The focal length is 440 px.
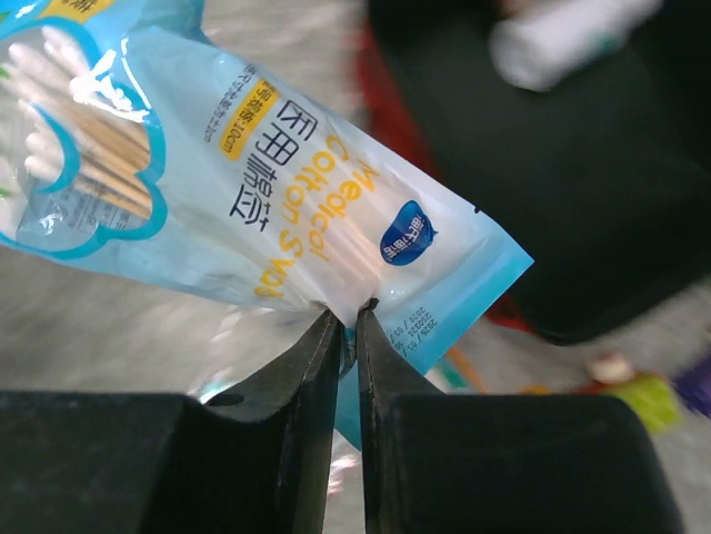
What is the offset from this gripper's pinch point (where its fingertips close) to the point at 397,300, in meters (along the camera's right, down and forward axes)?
(0.017, -0.006, 0.004)

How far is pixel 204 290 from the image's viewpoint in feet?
0.486

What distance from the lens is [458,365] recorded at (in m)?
0.313

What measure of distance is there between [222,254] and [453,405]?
0.123 meters

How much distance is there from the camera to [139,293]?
0.325m

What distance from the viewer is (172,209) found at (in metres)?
0.138

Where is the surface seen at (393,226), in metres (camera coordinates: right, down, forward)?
(0.010, -0.012, 0.144)

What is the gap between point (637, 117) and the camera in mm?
333

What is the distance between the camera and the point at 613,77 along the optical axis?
33.2 centimetres

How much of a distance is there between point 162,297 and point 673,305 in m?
0.395

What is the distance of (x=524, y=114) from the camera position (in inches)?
12.97

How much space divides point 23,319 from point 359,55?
0.320m

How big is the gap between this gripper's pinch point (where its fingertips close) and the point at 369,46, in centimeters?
20.2

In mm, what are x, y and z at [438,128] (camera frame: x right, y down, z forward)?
(55, -100, 325)

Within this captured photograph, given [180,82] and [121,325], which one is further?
[121,325]

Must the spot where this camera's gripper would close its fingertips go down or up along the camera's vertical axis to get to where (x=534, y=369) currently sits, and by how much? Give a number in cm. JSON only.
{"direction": "down", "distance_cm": 6.3}

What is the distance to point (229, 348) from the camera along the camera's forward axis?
327 millimetres

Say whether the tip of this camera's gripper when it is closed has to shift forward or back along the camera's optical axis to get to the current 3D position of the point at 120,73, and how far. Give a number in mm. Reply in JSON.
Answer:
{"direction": "back", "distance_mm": 24}

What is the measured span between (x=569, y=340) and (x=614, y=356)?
0.105 m

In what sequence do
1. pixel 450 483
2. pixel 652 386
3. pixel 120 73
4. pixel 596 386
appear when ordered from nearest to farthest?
pixel 450 483 → pixel 120 73 → pixel 652 386 → pixel 596 386

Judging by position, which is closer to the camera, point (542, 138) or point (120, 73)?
point (120, 73)

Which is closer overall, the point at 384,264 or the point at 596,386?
the point at 384,264

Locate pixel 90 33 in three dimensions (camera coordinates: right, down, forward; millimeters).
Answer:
(-79, -66, 125)

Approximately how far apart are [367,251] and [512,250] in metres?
0.052

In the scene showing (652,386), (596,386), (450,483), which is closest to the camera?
(450,483)

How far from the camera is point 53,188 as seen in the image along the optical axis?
13.5 cm

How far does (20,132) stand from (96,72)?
31mm
